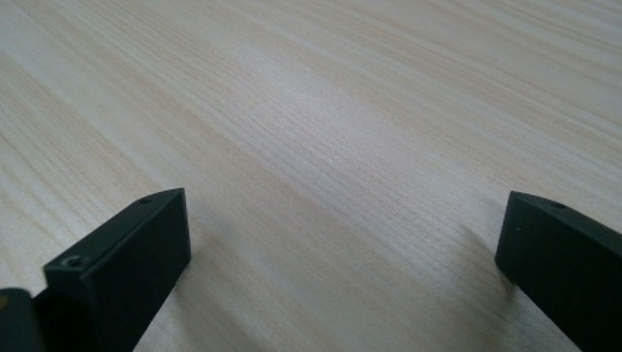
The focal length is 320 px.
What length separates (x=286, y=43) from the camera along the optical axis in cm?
13.9

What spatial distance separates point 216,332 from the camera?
8.8cm

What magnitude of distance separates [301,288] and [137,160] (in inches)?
2.85

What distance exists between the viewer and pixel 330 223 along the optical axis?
10.1cm

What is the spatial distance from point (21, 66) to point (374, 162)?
0.151 metres

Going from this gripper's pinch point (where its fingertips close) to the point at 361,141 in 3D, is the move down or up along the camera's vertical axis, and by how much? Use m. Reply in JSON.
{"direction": "up", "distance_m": 0.019}

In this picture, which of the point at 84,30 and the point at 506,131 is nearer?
the point at 506,131

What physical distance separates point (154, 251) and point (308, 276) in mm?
45

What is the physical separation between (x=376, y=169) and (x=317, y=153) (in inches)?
0.83

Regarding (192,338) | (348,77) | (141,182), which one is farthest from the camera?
(348,77)

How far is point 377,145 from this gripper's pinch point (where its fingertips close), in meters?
0.023

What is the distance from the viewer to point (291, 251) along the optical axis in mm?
98

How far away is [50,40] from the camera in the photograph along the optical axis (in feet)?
0.460

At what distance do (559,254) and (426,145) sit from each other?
5.8 cm

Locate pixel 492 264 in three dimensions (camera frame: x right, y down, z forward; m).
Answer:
(0.055, 0.027, 0.096)

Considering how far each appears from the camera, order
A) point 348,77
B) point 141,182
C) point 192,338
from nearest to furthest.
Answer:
point 192,338 < point 141,182 < point 348,77

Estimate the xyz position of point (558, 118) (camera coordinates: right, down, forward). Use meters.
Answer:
(0.094, -0.022, 0.120)

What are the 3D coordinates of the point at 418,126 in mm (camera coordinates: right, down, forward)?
(40, -18, 118)

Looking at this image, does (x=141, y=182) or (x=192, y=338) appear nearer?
(x=192, y=338)

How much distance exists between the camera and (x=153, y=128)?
0.118 metres

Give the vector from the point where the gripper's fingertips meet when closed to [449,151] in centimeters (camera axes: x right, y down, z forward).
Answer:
(4.1, -1.5, 0.1)

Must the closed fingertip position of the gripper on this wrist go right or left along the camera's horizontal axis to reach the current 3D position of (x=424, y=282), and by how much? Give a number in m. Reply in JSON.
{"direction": "right", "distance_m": 0.025}

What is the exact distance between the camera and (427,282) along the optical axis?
0.093 meters

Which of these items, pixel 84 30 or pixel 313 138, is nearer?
pixel 313 138

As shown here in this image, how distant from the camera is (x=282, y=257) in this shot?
9.7 cm

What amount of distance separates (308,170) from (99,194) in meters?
0.071

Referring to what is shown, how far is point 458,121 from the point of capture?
119mm
